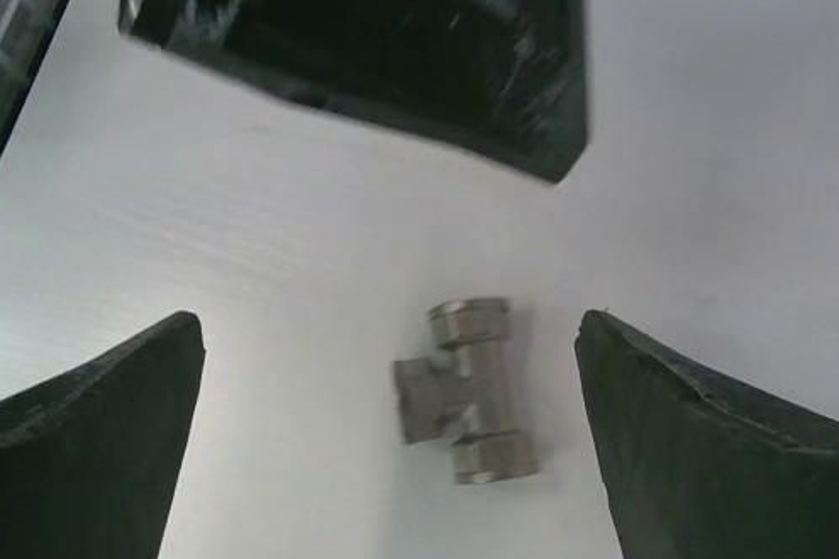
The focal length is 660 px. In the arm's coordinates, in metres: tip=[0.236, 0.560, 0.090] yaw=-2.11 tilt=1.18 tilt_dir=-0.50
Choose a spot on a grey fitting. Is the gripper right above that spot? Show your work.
Grey fitting: at (465, 387)
Going straight down, the gripper lands at: (404, 357)
Gap right in the image ~ 0.018 m
Gap up in the image ~ -0.009 m
Image right, in the arm's axes = (cos(yaw), sin(yaw)) = (cos(-2.11), sin(-2.11)) = (-0.513, -0.858)
Image up, in the arm's axes = (-sin(yaw), cos(yaw)) = (0.858, -0.513)
Move = gap right * image right + gap up * image up = 0.018 * (-0.513, -0.858) + (-0.009) * (0.858, -0.513) = (-0.017, -0.011) m
Target = tip + move = (0.236, 0.560) + (-0.017, -0.011) = (0.219, 0.549) m
Length of the move = sqrt((-0.017)**2 + (-0.011)**2) = 0.02025 m
Lined up (within 0.02 m)? 0.02025 >= 0.02, so no
